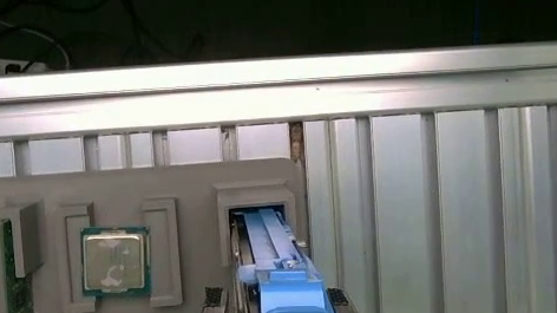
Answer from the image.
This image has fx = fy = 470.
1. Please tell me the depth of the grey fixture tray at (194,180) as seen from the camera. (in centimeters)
Looks like 26.5 centimeters.
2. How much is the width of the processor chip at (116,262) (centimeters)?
About 3.5 centimeters across.
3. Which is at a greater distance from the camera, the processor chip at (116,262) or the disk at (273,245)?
The processor chip is more distant.
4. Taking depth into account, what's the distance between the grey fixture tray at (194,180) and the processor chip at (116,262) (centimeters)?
Somewhere around 6.1 centimeters.
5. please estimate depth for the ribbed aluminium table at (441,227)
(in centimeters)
Close to 28.2 centimeters.
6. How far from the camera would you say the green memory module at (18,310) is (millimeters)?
243 millimeters or so.
